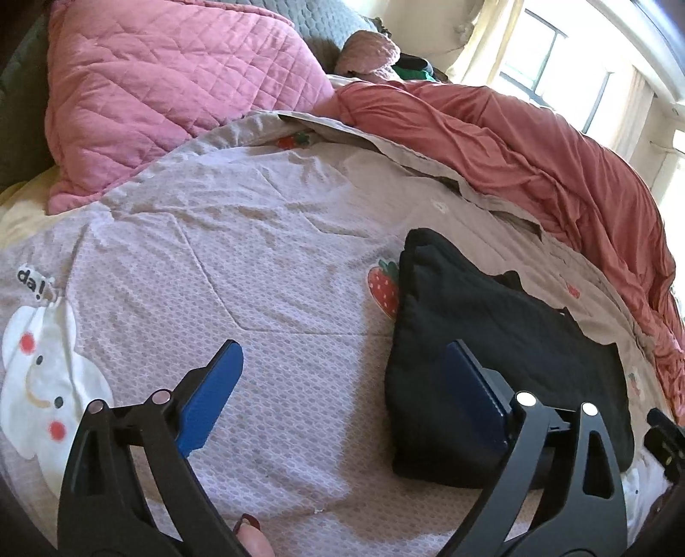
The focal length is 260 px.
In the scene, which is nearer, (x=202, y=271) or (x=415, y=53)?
(x=202, y=271)

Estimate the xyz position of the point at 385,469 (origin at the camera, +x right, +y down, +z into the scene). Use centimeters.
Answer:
(2.4, 10.5, 11.1)

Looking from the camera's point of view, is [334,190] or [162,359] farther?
[334,190]

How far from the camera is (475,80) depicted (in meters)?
1.68

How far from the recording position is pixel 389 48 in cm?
74.9

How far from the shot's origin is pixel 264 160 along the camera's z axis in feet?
1.03

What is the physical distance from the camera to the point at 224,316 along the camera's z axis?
0.506 ft

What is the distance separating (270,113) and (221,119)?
8.0cm

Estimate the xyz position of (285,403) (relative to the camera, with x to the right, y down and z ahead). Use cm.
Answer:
(-3.0, 7.0, 12.7)

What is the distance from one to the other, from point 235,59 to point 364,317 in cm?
50.3

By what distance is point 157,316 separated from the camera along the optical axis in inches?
5.24

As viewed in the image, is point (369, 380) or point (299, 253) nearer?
point (369, 380)

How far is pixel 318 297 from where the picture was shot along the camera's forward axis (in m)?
0.20

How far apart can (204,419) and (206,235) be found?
0.17 m

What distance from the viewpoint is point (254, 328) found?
0.16 m

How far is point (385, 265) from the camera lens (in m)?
0.25

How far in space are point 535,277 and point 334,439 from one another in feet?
1.29
